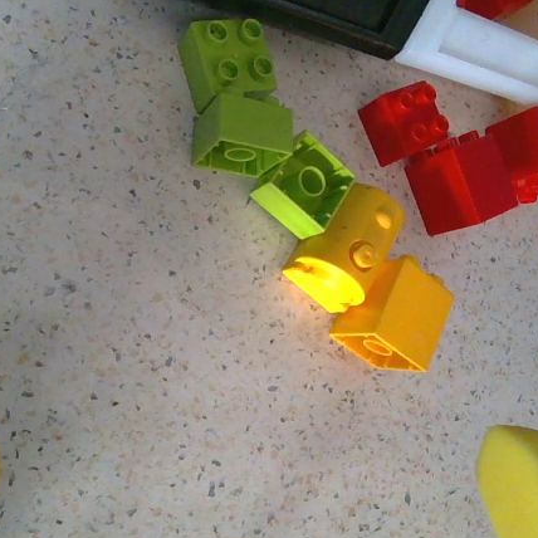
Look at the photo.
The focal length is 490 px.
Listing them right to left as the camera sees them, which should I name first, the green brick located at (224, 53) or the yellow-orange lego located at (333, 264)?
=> the yellow-orange lego
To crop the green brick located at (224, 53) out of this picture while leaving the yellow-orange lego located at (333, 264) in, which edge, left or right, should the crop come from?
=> left
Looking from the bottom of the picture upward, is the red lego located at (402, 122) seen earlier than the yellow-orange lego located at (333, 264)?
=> no
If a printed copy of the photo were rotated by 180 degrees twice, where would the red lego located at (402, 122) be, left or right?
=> right
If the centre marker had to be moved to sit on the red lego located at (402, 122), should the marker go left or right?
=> right
